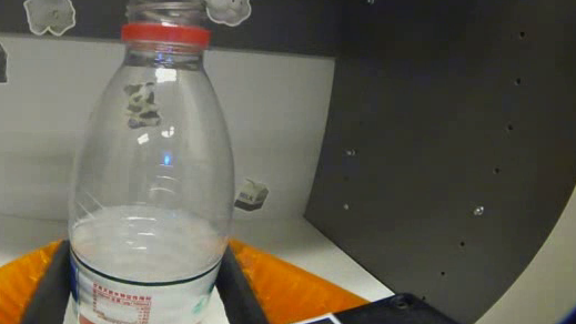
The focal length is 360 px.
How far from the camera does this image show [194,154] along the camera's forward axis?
0.107m

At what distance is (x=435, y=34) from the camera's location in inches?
9.74

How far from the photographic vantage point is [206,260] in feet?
0.388

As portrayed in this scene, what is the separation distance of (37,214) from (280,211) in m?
0.270

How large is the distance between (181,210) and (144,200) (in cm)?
1.2

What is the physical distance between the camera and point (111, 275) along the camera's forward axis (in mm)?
103

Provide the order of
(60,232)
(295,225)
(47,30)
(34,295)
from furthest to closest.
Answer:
(295,225) → (60,232) → (47,30) → (34,295)

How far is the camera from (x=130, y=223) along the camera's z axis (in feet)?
0.332

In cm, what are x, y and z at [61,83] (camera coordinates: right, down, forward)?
(-18.9, -7.0, 24.7)

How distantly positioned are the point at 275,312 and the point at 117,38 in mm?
264

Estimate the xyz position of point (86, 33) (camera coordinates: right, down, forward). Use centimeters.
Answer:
(-16.2, -11.7, 23.7)

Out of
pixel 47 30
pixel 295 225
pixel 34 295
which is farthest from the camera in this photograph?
pixel 295 225

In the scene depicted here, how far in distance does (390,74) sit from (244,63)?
136mm

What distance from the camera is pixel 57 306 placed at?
9.9 centimetres

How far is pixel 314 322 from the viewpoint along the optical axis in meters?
0.100

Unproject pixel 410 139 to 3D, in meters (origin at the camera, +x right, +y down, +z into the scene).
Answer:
(0.104, -0.015, 0.288)

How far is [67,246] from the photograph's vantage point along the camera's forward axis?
124 millimetres

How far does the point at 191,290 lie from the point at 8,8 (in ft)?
0.919

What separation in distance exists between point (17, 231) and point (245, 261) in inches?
10.51

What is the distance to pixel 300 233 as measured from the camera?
1.314 feet

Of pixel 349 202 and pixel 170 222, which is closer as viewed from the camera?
pixel 170 222

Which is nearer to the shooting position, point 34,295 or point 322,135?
point 34,295

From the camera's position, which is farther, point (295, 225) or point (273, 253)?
point (295, 225)
